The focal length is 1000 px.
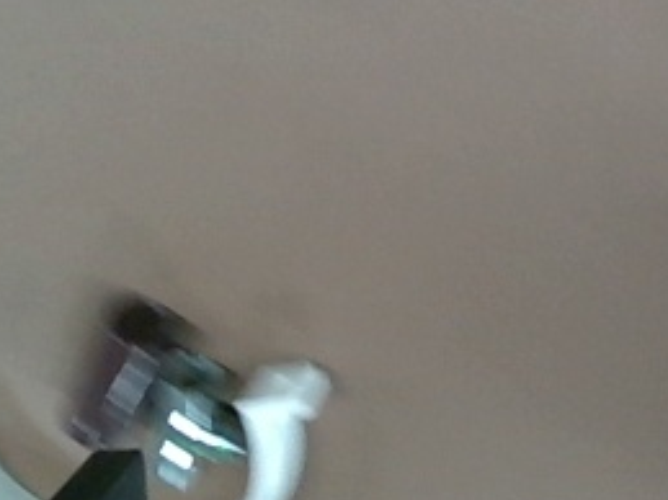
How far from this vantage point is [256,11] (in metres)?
0.362

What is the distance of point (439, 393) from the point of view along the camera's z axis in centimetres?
42.3

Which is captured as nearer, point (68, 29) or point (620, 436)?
point (68, 29)

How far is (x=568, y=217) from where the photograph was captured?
1.211 ft

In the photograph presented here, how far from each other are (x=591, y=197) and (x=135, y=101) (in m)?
0.176

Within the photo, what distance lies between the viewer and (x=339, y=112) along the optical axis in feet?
1.223

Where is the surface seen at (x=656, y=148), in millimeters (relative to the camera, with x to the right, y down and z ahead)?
(116, -36, 347)

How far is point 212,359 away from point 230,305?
0.097 feet

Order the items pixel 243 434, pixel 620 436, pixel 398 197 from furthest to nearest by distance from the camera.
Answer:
pixel 243 434, pixel 620 436, pixel 398 197

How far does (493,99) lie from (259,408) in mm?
161

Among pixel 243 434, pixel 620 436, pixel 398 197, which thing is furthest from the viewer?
pixel 243 434

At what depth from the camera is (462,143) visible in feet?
1.199

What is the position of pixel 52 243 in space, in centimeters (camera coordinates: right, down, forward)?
(-11.3, -0.4, 43.6)

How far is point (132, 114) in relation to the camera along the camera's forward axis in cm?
39.6

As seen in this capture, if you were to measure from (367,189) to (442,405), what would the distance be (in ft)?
0.335

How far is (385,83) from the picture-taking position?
36.2cm

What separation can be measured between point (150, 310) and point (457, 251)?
0.132 meters

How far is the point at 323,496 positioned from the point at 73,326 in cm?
13.1

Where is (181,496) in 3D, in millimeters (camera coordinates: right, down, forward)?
(-66, 110, 488)

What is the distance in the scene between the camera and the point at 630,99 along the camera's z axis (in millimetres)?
340

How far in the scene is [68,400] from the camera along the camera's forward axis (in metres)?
0.478
